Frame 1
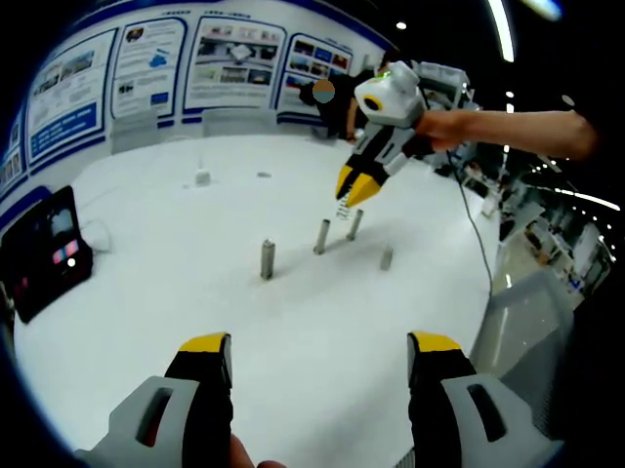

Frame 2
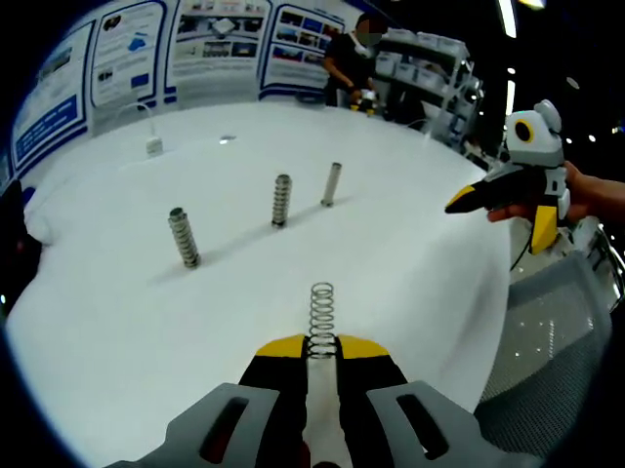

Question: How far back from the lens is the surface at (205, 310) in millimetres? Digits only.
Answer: 135

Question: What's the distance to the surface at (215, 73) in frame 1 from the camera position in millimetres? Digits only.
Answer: 1306

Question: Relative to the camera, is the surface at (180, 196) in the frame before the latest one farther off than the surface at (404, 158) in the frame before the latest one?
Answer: yes

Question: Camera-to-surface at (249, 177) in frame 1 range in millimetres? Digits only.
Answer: 498

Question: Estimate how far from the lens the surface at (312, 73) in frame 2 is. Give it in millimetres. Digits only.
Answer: 1900

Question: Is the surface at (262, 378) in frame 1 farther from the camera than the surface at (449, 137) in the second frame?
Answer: no

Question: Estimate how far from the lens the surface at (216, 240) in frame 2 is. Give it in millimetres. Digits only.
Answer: 186

